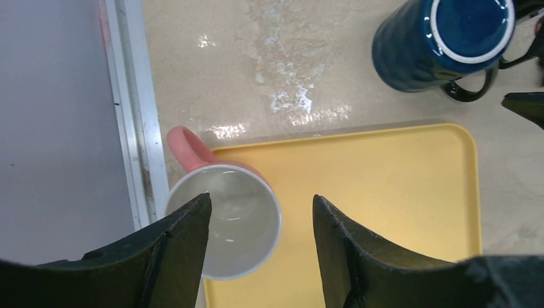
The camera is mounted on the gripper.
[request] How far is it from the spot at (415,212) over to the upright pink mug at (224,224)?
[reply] The spot at (415,212) and the upright pink mug at (224,224) are 0.218m apart.
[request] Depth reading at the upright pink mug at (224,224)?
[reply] The camera is separated from the upright pink mug at (224,224) by 0.213m.
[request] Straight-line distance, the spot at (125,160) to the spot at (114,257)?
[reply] The vector from the spot at (125,160) to the spot at (114,257) has a length of 0.267m.
